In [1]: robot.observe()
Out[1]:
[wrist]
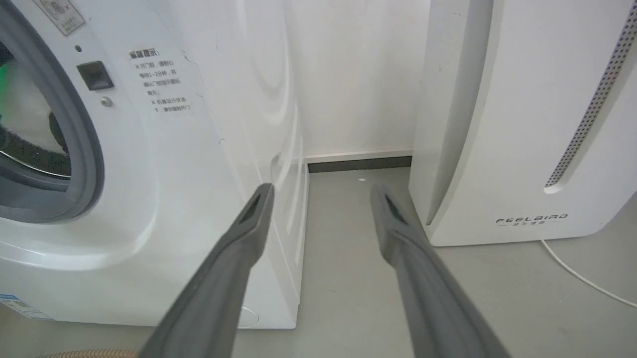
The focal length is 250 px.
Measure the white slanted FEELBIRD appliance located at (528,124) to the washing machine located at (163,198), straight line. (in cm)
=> The distance is about 49.2 cm.
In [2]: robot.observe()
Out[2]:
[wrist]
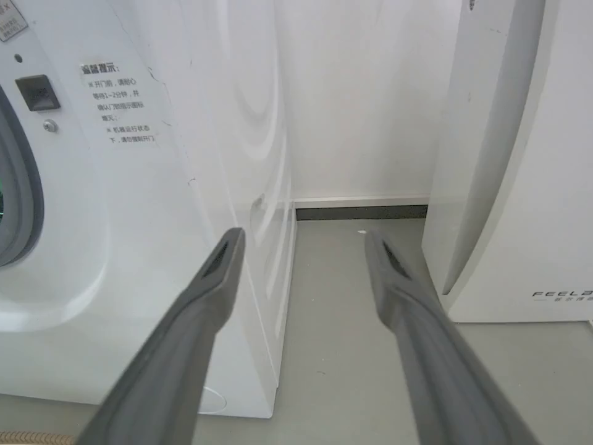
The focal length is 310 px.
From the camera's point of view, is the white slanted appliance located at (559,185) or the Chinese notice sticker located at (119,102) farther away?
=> The farther one is the white slanted appliance.
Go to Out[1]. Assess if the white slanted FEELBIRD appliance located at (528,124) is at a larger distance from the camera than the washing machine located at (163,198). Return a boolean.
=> True
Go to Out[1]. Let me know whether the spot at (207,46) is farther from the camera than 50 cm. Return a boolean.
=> False
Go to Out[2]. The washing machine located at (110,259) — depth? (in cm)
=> The depth is 25.7 cm.
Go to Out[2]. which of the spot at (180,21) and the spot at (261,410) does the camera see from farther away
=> The more distant is the spot at (261,410).
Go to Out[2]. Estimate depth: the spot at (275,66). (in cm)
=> Around 56.0 cm.
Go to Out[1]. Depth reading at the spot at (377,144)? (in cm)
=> I'd say 79.6 cm.
